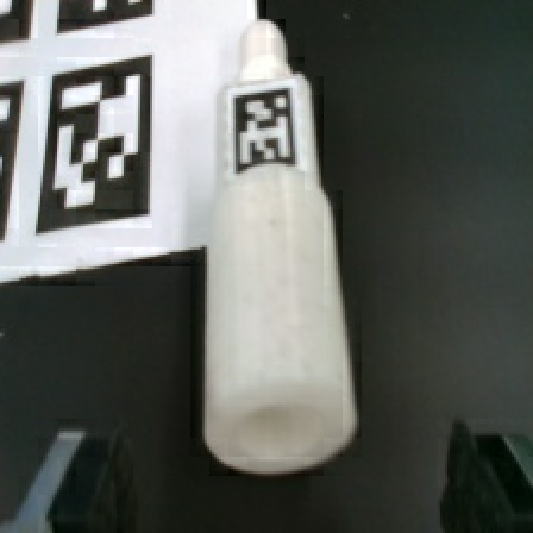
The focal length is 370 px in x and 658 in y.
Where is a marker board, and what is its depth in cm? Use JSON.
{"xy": [72, 143], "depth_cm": 16.8}
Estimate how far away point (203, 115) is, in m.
0.167
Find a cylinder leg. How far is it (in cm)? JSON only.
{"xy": [274, 286], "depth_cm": 9.9}
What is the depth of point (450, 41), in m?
0.167
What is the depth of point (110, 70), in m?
0.176
